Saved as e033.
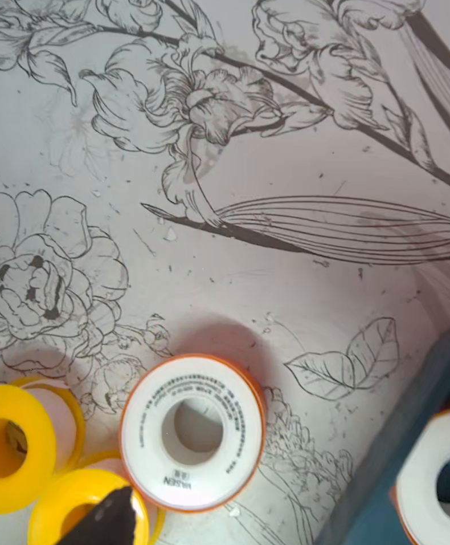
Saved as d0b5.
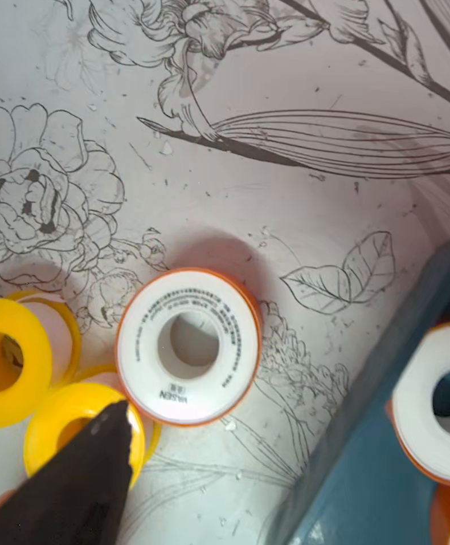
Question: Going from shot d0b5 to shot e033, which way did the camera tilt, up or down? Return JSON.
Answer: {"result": "up"}

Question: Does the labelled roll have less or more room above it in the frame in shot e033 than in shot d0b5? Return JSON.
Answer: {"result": "more"}

